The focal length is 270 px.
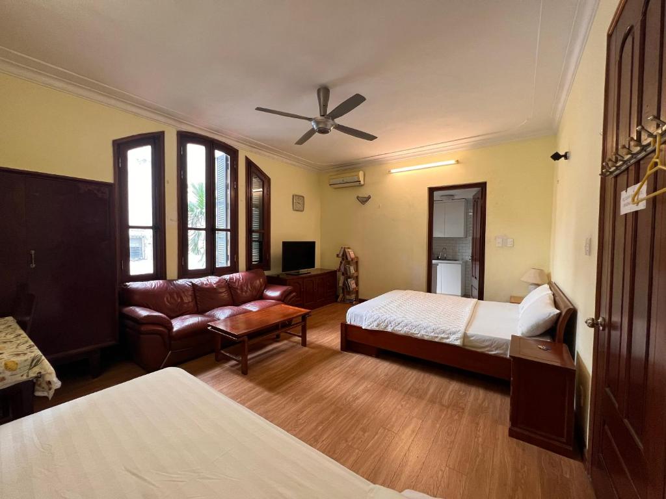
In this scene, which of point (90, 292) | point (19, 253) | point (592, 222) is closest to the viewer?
point (592, 222)

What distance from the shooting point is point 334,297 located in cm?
564

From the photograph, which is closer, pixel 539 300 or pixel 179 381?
pixel 179 381

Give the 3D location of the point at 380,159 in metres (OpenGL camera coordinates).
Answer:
(0.91, 1.73, -5.10)

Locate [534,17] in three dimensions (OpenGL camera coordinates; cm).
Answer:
(141, 162, -185)

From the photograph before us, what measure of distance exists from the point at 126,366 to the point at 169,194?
2083 mm

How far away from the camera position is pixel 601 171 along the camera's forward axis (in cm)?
140

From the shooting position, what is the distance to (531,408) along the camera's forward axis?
1.78 m

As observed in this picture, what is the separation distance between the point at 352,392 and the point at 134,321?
2.28 meters

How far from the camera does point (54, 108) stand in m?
2.60

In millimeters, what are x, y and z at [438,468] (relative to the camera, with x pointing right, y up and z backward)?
(634, -1312, -1593)

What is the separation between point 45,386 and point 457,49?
357cm

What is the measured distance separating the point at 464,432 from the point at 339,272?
3.87 m

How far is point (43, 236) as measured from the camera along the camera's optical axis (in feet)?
7.12

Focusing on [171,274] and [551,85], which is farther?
[171,274]

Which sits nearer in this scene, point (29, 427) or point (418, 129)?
point (29, 427)

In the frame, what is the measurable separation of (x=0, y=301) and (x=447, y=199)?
7002 millimetres

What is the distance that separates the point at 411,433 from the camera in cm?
187

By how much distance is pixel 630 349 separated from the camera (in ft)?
3.38

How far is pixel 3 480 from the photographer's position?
2.68ft

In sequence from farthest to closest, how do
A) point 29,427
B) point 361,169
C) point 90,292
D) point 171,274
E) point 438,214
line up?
point 438,214 > point 361,169 > point 171,274 > point 90,292 > point 29,427

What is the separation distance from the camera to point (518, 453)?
5.57 ft

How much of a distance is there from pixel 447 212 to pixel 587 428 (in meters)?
5.29
